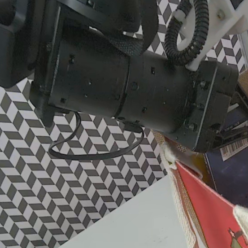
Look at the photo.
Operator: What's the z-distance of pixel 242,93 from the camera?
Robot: Approximately 0.282 m
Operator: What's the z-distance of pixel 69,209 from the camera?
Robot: Approximately 0.728 m
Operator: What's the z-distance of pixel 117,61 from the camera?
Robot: Approximately 0.231 m
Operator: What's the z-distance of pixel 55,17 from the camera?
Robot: Approximately 0.215 m
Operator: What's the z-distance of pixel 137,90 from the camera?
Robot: Approximately 0.240 m
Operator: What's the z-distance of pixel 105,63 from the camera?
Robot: Approximately 0.228 m
